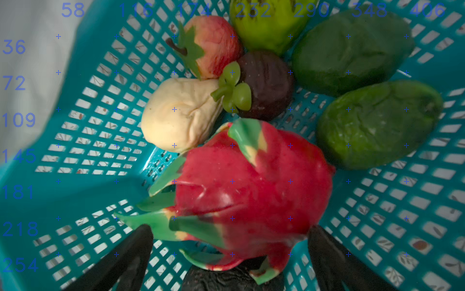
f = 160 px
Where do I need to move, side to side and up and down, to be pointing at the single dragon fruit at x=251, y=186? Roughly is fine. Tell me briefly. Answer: 0in to the right and 1in up, roughly.
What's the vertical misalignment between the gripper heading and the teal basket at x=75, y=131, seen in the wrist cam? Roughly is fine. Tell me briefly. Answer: 1in up in the wrist view.
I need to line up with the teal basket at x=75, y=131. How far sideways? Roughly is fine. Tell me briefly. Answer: It comes to 6in to the left.
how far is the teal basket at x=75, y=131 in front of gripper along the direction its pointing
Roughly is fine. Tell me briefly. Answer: The teal basket at x=75, y=131 is 3in ahead.
